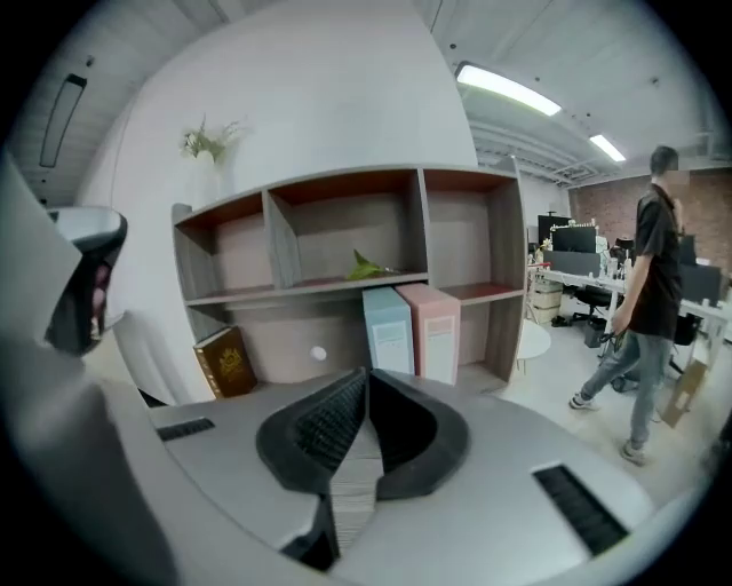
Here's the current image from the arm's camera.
Which is the more faraway one, the point at (357, 197) or the blue box file at (389, 331)?
a) the blue box file at (389, 331)
b) the point at (357, 197)
b)
Which is the more faraway one, the brown book at (228, 362) or the pink box file at (436, 331)?
a) the pink box file
b) the brown book
b)
Which is the more faraway one, the point at (243, 237) or the point at (420, 373)?
a) the point at (243, 237)
b) the point at (420, 373)
a)
The point at (498, 374) — depth?
a) 198 millimeters
b) 428 millimeters
c) 924 millimeters
b)
Estimate how far the blue box file at (389, 331) lies from the pink box file at (436, 331) in the physical scene.
a) 64 millimeters
b) 223 millimeters
c) 120 millimeters
d) 417 millimeters
a)
How far do you reckon the brown book at (228, 362) is from the point at (239, 282)?
a) 111 millimeters
b) 236 millimeters
c) 502 millimeters
b)
is the point at (502, 253) closer than 200 millimeters to the camera
a) Yes
b) No
b)
